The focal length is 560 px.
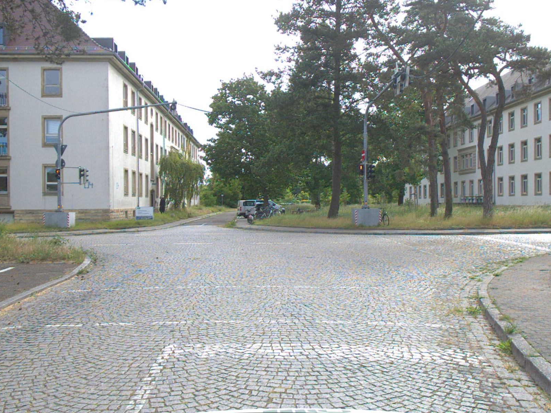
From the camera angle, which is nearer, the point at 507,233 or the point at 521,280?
the point at 521,280

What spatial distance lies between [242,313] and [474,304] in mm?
3640

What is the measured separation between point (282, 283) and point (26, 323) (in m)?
4.64

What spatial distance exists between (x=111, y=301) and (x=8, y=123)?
37.6 m

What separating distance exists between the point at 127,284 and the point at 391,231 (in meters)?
19.9

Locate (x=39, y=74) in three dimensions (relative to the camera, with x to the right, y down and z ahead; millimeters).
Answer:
(-17634, -9359, 41458)

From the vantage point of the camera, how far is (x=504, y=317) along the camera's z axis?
276 inches

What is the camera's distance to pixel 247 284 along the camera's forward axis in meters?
10.3

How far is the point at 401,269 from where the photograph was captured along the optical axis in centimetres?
1266

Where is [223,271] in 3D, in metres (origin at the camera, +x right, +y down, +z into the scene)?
(-1.16, 1.36, 12.33)

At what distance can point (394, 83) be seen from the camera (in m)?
25.3

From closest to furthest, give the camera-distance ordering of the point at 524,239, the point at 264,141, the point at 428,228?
the point at 524,239 → the point at 428,228 → the point at 264,141

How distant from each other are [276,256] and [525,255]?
7534mm

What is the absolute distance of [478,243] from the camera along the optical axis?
20.6 metres

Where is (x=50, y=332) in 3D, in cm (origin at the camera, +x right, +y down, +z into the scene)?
(-277, 147, 685)

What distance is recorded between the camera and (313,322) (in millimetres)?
7033

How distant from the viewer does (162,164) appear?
197 feet

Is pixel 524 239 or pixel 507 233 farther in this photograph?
pixel 507 233

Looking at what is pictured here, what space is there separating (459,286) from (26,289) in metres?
8.01

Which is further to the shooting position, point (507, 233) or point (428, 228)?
point (428, 228)

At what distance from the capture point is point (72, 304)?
8657 mm

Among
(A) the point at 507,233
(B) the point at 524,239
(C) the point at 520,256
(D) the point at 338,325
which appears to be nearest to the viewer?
(D) the point at 338,325

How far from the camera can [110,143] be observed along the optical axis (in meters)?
41.9
